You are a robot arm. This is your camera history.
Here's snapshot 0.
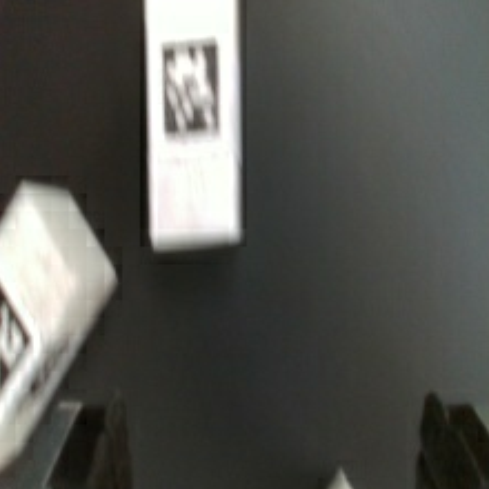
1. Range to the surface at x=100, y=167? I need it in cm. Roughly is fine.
16cm
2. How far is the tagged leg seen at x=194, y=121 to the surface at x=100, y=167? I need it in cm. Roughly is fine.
6cm
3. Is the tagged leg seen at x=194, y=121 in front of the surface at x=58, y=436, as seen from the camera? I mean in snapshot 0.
Nope
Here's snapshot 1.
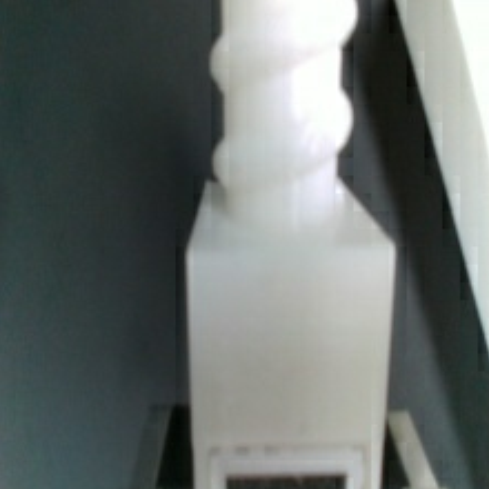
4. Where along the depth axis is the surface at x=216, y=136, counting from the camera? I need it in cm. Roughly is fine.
12cm
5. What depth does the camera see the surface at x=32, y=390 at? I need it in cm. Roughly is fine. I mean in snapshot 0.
14cm
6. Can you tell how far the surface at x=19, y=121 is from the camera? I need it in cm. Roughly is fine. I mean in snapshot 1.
12cm
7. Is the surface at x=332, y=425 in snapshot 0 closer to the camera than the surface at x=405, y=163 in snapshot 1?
Nope
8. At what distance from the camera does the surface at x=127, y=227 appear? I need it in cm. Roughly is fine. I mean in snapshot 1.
12cm
